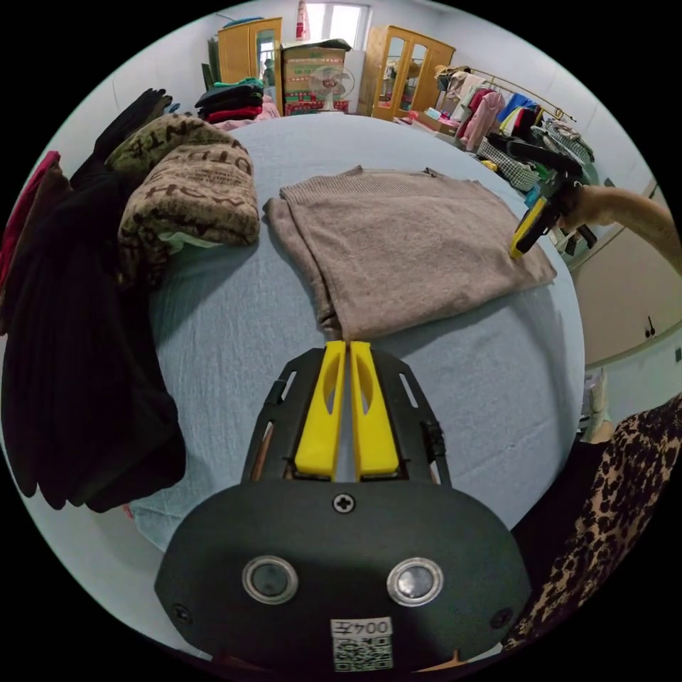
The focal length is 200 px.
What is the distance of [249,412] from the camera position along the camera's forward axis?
0.609 feet

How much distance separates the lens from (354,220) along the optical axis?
253 millimetres

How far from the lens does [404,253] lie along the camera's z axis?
0.24 meters

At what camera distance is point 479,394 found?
20.8 centimetres

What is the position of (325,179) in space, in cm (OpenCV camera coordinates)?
(-3.4, -29.8, 28.1)

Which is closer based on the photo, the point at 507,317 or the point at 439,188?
the point at 507,317

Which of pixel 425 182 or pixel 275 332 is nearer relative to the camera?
pixel 275 332

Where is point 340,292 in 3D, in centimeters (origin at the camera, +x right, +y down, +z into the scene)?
(-0.4, -5.9, 20.8)

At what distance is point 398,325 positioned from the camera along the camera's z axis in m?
0.20

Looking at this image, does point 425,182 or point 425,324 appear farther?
point 425,182

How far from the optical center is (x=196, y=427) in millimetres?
174

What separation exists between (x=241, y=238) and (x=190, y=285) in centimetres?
9.5

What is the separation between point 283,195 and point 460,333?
33.5 centimetres

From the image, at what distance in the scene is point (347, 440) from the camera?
18.0 centimetres

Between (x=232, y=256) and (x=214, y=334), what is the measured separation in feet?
0.37

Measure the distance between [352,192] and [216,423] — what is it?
1.265ft

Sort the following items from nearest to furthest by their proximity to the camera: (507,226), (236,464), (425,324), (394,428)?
(394,428)
(236,464)
(425,324)
(507,226)

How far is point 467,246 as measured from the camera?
0.25 meters

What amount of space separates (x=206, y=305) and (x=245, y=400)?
5.12 inches

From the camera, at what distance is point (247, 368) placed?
198mm

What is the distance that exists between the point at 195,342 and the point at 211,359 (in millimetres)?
33

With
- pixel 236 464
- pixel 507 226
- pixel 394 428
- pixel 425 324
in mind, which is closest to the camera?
pixel 394 428

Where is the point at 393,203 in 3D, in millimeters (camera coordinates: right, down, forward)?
(79, -237, 274)
